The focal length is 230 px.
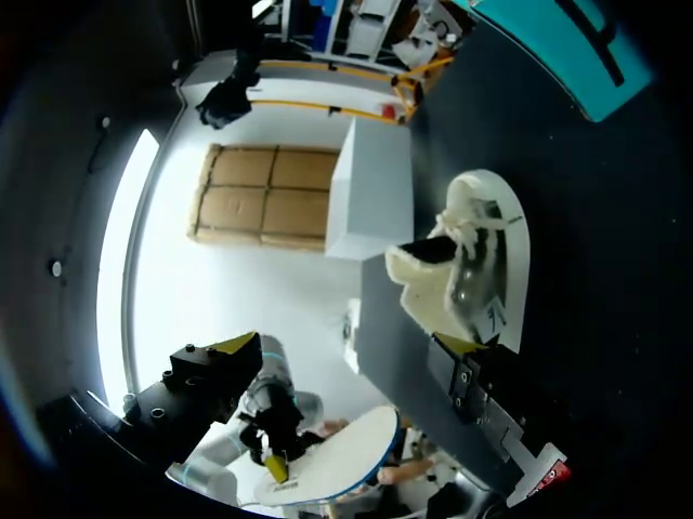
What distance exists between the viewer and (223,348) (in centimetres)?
8.1

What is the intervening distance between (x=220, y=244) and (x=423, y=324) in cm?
163.2

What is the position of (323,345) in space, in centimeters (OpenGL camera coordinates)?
(-16.8, -63.5, -155.9)

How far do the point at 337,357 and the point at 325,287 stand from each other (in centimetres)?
52.9

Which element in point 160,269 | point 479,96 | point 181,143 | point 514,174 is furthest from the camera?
point 181,143

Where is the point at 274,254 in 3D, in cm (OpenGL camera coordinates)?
(-51.1, 1.7, -157.6)

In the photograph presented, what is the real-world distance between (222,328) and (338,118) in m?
1.950

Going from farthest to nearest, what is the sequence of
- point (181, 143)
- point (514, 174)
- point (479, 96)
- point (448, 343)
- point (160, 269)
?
point (181, 143) > point (160, 269) > point (479, 96) > point (514, 174) > point (448, 343)

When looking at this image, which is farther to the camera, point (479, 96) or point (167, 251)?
point (167, 251)

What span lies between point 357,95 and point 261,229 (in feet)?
5.002

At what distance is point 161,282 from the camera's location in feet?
4.478

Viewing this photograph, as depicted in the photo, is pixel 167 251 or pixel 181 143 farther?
pixel 181 143

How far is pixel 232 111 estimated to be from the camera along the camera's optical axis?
1.113 metres

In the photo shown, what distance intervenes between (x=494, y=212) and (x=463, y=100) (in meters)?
0.236

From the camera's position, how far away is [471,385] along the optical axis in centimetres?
6.8

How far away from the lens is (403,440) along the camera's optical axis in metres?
1.392

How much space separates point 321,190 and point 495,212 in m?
1.492

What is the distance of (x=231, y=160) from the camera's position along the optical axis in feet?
4.963

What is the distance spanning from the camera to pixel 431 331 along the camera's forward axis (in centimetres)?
23.2

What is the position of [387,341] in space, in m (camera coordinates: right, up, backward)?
(0.100, -0.207, -0.533)

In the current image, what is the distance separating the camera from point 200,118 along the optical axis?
1147 millimetres

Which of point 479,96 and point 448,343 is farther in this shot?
point 479,96

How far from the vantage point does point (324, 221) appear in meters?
1.542
